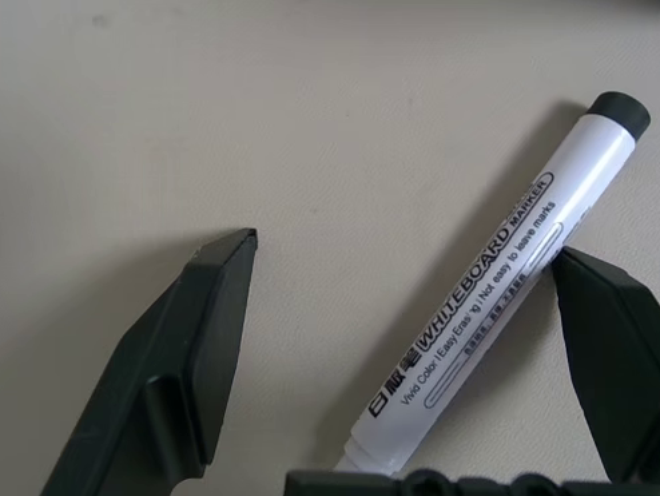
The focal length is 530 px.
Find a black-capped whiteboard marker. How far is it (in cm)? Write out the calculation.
Pixel: (493, 294)
Opposite edges: (468, 270), (517, 307)
Size in the image = √((517 - 468)² + (307 - 270)²) = 61 px
Actual size ≈ 1.3 cm
Depth = focal length · actual size / size in the image = 530 · 1.3 / 61 = 11.3 cm
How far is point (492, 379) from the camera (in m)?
0.119
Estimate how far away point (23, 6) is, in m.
0.124
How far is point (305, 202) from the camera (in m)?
0.123
